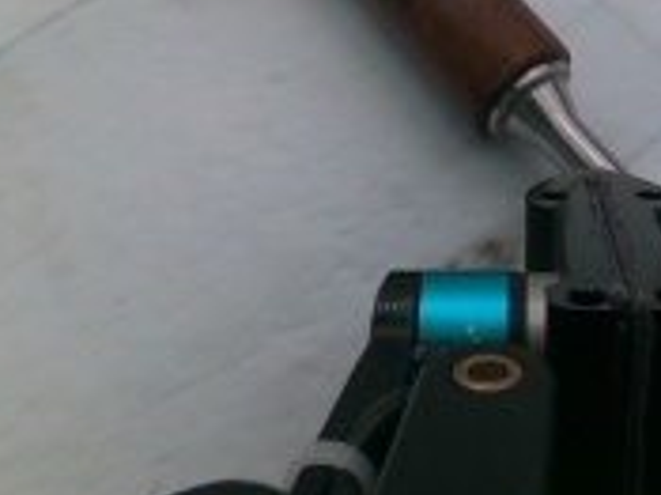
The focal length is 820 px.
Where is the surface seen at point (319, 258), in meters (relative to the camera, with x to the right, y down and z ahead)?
(-0.001, 0.001, 0.117)

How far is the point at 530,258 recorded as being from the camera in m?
0.092

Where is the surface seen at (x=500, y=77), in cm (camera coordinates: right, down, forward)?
(2.1, -2.1, 10.0)

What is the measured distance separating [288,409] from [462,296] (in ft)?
0.126

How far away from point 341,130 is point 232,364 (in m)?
0.037

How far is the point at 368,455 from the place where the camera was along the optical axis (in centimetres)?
7.1

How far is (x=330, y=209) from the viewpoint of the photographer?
0.119m

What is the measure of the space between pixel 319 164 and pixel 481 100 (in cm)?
2.8

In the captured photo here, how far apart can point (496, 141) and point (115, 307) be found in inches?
2.25

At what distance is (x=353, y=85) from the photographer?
4.95 inches

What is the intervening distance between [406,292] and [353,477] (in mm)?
21

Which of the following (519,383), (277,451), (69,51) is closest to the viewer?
(519,383)

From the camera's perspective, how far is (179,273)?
120mm

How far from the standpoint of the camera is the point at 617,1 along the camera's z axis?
0.123 meters

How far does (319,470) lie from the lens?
0.224ft

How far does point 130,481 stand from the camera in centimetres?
11.1

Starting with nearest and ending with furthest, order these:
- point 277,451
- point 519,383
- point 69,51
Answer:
point 519,383
point 277,451
point 69,51

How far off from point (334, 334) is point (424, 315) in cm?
3.3

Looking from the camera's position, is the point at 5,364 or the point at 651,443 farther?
the point at 5,364

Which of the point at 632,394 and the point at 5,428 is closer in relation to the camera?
the point at 632,394

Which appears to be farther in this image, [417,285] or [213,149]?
[213,149]

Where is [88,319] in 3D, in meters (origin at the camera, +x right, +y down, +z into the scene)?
(-0.031, 0.009, 0.120)

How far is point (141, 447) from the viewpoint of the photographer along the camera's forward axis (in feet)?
0.369
